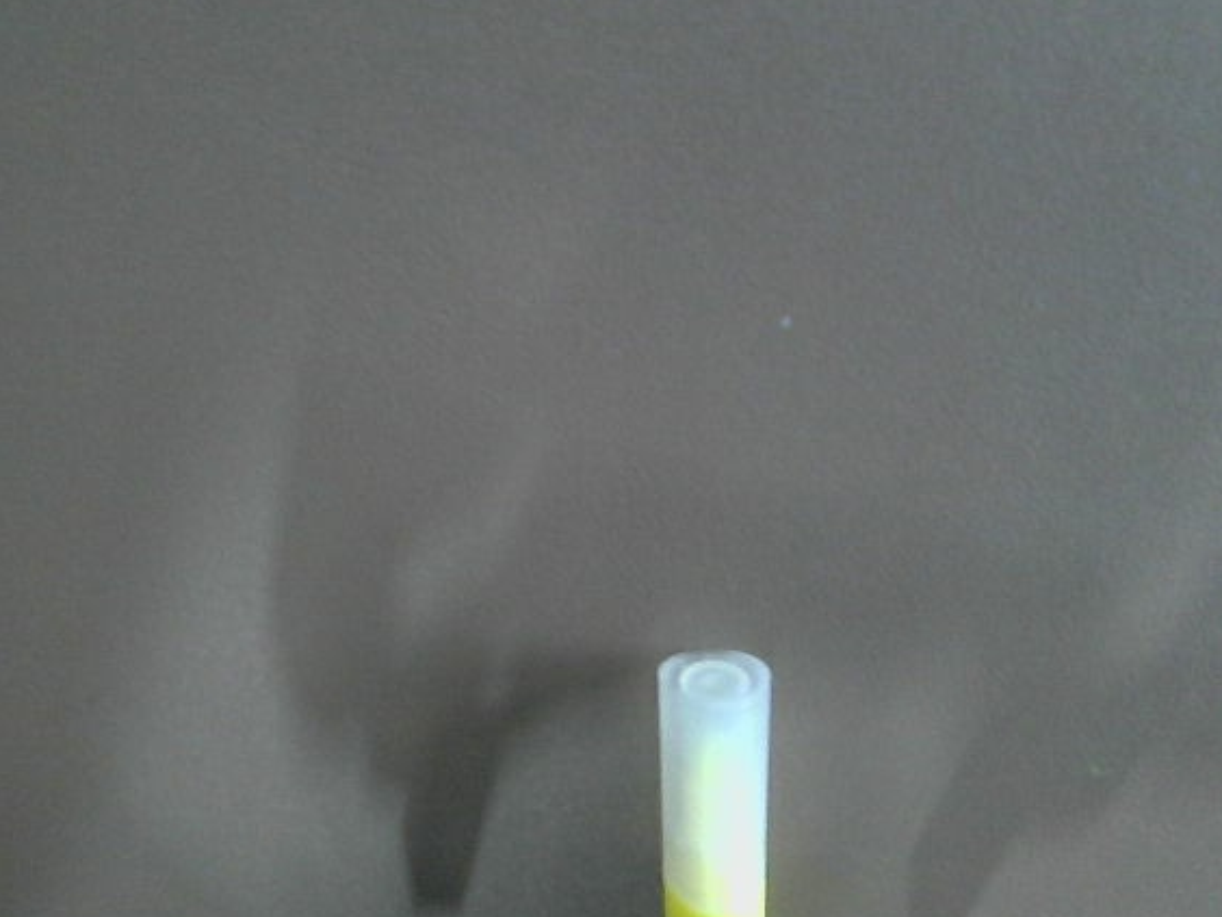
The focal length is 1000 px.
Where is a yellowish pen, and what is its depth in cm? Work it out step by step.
Location: (716, 694)
Edges: (664, 842), (765, 842)
Apparent size = 765 − 664 = 101 px
True size ≈ 1.5 cm
Depth = focal length × true size ÷ apparent size = 1000 × 1.5 ÷ 101 = 14.9 cm
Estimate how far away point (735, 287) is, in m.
0.12
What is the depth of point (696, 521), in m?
0.14
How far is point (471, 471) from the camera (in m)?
0.14
